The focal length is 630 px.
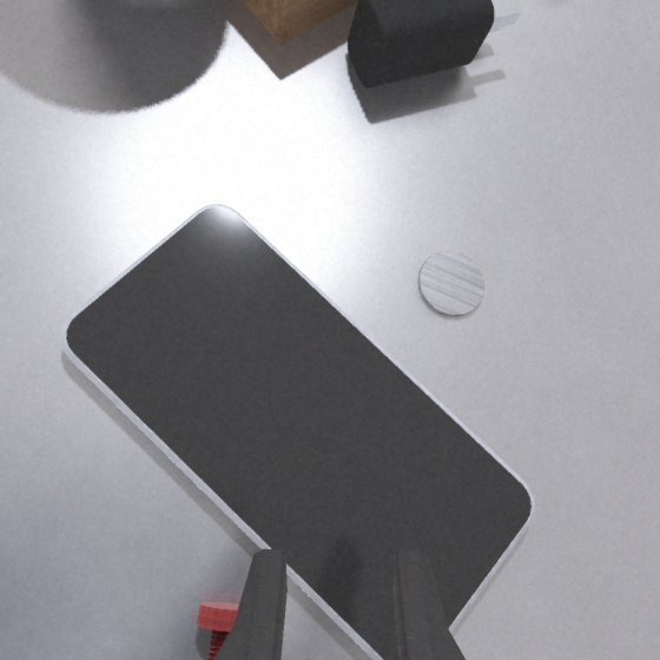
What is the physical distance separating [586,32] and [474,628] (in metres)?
0.242

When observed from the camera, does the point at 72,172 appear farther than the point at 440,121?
No

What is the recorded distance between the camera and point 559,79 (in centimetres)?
25.9

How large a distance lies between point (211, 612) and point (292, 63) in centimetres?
19.1

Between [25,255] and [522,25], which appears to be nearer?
[25,255]

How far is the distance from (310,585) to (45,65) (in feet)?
0.639

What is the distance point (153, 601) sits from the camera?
7.02 inches

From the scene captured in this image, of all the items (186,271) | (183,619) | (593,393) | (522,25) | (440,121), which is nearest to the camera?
(183,619)

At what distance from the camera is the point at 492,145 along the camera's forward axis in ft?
0.800

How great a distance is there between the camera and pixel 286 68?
0.237 metres

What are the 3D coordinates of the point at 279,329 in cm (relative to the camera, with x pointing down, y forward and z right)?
(0.0, 19.9, -1.6)

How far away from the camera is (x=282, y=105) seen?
9.13 inches

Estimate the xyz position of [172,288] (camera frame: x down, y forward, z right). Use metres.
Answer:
(-0.013, 0.197, -0.049)

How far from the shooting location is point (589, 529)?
20.7 cm

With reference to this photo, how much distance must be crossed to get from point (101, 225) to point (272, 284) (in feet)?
0.198

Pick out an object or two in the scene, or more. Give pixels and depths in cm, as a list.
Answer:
- coin (450,283): 22.1 cm
- phone (298,423): 19.2 cm
- charger (418,37): 21.8 cm

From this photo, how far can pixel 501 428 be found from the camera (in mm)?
212

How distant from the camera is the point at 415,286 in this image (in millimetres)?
221
